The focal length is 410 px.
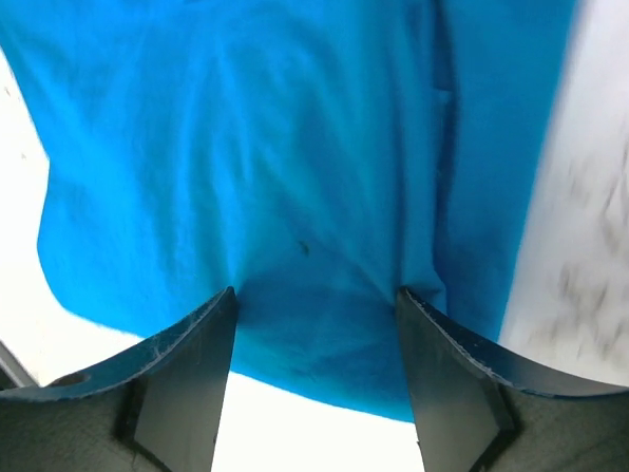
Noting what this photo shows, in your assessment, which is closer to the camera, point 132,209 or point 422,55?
point 422,55

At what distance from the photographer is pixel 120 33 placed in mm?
179

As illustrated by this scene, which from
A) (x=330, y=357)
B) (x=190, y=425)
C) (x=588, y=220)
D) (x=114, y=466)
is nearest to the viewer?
(x=114, y=466)

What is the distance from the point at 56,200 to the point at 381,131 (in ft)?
0.583

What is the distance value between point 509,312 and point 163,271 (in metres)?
0.145

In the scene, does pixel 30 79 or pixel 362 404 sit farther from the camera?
pixel 30 79

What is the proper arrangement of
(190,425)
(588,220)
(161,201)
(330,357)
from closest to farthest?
(190,425) < (588,220) < (330,357) < (161,201)

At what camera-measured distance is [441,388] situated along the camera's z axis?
0.316 ft

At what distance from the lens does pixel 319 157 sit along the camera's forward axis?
0.145 metres

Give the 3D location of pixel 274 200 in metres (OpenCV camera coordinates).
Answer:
(-0.015, -0.013, 0.155)

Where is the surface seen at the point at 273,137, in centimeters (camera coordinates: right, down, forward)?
(-1.5, -3.5, 15.0)

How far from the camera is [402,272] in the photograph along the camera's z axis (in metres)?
0.143

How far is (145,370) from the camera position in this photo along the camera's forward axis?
0.080 meters

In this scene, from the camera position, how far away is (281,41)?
0.464ft

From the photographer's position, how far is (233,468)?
0.812ft

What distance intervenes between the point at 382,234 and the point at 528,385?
81mm

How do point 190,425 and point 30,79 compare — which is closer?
point 190,425

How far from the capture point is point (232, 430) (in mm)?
240

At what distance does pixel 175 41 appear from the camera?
0.165 m

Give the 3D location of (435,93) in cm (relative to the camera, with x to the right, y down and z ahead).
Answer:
(3.7, -4.4, 12.7)

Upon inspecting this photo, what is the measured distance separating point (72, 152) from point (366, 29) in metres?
0.157

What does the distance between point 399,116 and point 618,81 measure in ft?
0.192

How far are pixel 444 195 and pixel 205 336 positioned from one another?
85 mm
